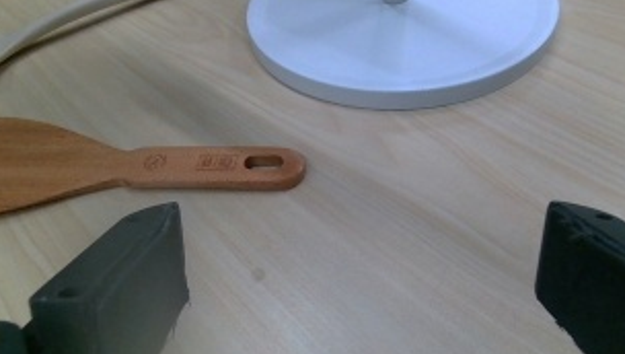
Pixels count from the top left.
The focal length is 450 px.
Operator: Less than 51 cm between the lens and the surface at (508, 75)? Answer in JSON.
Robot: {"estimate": true}
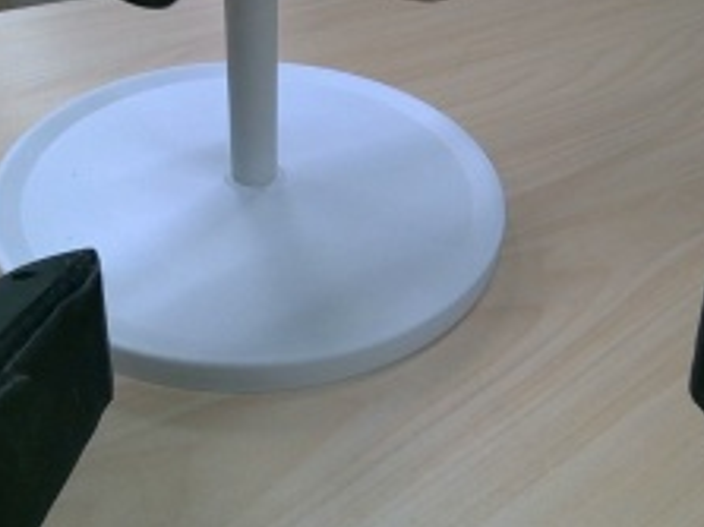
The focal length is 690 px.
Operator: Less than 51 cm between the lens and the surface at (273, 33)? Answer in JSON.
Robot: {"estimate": true}
